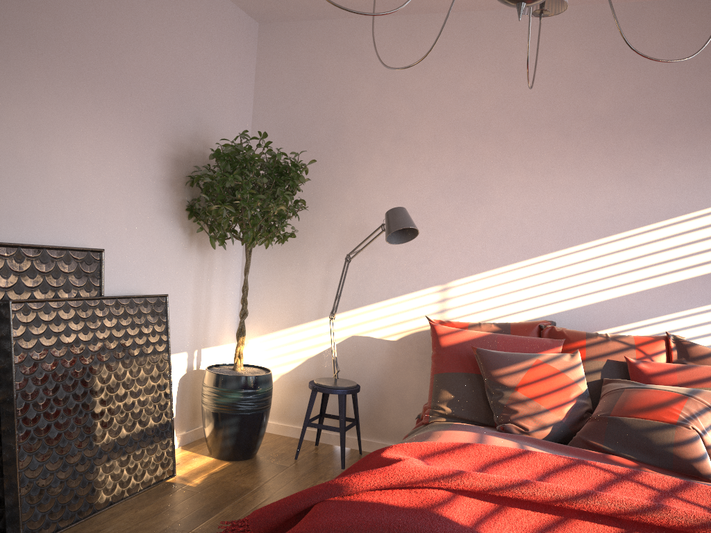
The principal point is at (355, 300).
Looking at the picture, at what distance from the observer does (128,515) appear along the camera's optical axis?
290 centimetres

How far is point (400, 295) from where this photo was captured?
4.09m

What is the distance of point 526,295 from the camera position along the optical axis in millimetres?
3816

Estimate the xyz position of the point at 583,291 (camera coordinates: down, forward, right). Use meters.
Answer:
(-0.06, 3.70, 1.37)

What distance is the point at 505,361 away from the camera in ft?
10.3

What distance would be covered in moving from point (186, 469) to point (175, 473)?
0.41 ft

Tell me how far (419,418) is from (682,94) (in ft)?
7.80

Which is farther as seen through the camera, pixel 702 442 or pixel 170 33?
pixel 170 33

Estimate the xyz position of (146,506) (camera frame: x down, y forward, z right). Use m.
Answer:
(1.01, 3.02, -1.03)

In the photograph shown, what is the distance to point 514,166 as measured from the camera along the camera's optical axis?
12.5 feet

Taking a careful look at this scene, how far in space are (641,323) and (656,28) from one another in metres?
1.70

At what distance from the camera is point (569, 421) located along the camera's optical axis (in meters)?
2.93

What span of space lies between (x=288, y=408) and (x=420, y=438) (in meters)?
1.71

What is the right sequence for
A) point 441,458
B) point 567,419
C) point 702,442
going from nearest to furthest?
1. point 441,458
2. point 702,442
3. point 567,419

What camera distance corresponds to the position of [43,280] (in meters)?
2.72

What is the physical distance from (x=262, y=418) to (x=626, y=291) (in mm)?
2316

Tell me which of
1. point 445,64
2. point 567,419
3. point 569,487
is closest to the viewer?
point 569,487

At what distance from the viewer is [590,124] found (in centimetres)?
366

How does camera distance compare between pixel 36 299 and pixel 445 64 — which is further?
pixel 445 64

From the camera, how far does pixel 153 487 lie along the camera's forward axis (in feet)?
10.7

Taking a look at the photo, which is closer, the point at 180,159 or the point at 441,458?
the point at 441,458

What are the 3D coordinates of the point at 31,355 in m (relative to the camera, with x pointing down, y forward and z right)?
(0.23, 2.58, -1.36)

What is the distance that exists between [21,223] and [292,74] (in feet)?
7.46
